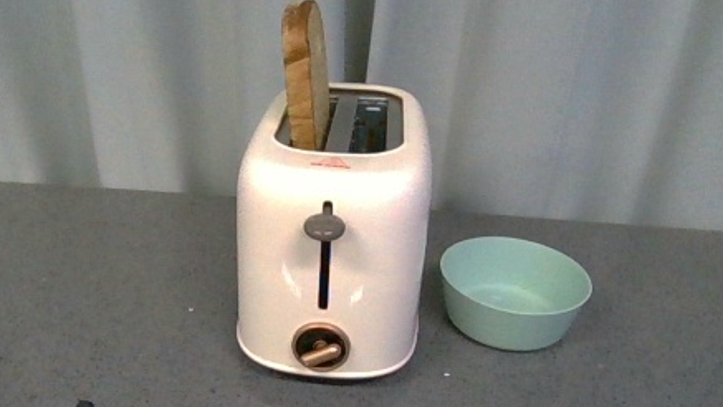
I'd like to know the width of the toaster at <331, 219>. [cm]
12.1cm
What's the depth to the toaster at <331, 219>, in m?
0.380m
